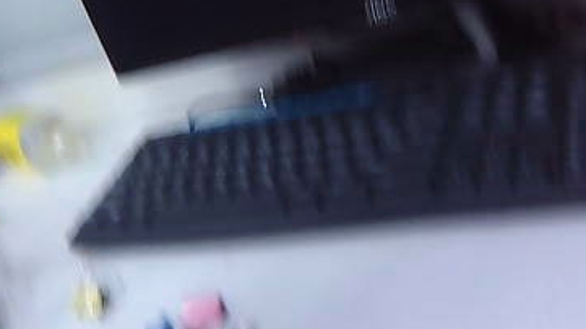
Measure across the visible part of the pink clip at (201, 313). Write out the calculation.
Real size ≈ 2.7 cm
Edge pixels: (181, 318), (224, 309)
Apparent size = √((224 − 181)² + (318 − 309)²) = 44 px
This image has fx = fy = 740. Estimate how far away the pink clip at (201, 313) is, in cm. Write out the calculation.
Distance from the camera = focal length × real size / apparent size = 740 × 2.7 / 44 = 45.4 cm
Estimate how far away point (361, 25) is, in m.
0.545
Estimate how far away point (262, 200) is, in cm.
49.2
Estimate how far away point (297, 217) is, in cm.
46.4
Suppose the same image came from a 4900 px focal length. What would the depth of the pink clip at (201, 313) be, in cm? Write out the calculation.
Distance from the camera = focal length × real size / apparent size = 4900 × 2.7 / 44 = 300.7 cm
